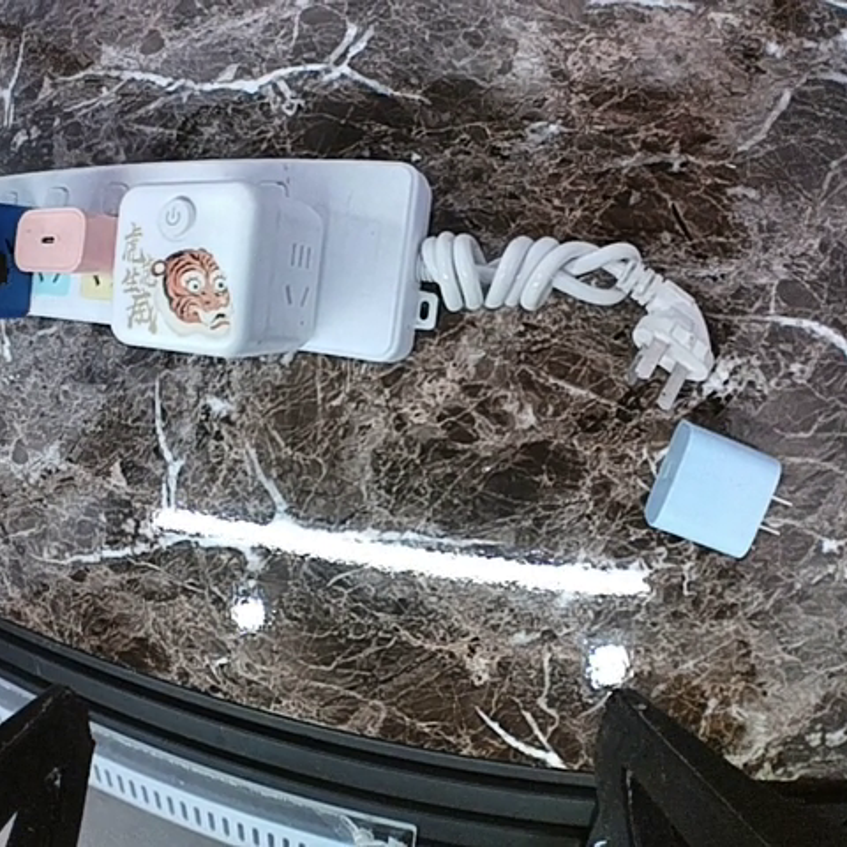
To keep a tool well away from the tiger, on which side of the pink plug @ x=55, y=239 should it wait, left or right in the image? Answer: left
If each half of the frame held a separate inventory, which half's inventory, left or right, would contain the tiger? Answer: left
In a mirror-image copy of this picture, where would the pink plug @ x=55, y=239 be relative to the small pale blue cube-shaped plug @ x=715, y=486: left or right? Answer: right
